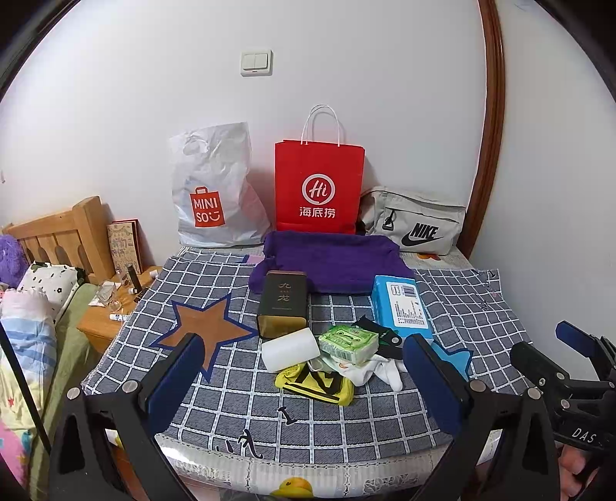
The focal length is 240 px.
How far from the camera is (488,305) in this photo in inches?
18.45

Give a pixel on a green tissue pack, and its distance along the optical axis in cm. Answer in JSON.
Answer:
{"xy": [349, 343], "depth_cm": 30.8}

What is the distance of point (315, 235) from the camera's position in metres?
0.635

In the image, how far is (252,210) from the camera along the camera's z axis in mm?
577

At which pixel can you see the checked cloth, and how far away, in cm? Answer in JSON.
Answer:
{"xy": [216, 389], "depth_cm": 29.8}

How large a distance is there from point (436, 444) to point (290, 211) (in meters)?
0.612

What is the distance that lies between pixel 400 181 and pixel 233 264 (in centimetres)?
57.4

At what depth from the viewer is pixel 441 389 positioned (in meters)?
0.070

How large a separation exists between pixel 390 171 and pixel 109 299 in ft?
3.389

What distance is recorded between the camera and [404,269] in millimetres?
534

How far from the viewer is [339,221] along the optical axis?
2.091ft

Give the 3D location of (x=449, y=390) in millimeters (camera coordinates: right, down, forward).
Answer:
(52, 44, 65)

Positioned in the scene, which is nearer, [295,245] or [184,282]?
[184,282]

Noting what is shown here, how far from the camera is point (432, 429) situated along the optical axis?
0.247m

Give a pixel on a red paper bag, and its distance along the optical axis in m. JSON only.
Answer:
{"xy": [318, 189], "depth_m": 0.588}

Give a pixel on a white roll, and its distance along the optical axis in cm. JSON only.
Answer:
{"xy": [291, 349], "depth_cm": 31.9}

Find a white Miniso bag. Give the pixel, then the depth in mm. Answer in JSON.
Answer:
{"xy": [212, 193], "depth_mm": 498}

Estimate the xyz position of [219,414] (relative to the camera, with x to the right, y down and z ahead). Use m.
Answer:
(-0.116, 0.200, 0.264)

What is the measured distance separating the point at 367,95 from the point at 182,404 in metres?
0.828

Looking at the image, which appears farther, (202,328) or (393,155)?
(393,155)

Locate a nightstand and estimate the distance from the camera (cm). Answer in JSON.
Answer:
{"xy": [104, 314], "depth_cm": 56.6}

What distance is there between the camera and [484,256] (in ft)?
2.269

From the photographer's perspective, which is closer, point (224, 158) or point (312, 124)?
point (224, 158)
